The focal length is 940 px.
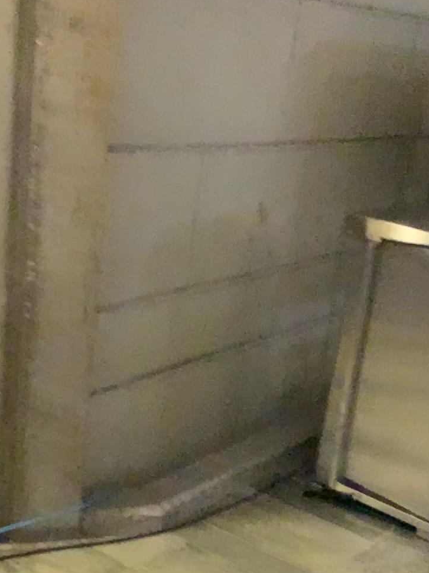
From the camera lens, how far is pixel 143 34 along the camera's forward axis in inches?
86.4

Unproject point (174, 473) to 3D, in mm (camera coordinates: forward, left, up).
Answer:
(2455, 106, -496)

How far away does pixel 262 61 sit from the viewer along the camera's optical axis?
2599 millimetres

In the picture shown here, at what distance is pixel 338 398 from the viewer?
2.45 m

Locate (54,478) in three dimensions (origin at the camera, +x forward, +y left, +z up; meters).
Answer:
(2.16, 0.37, -0.45)

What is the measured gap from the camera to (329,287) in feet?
10.3

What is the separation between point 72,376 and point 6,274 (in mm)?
310

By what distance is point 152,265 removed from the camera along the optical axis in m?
2.44

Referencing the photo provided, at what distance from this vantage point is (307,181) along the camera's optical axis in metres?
2.94

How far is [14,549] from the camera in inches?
81.0

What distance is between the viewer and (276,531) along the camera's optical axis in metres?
2.29

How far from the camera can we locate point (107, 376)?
2.41 meters

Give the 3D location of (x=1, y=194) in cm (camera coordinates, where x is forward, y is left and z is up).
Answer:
(190, 43, 18)
